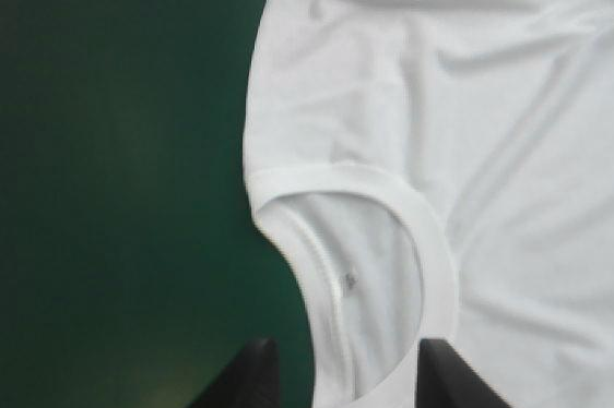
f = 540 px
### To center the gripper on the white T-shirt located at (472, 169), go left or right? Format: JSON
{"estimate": "right"}

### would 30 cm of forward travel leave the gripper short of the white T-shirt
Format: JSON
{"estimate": false}

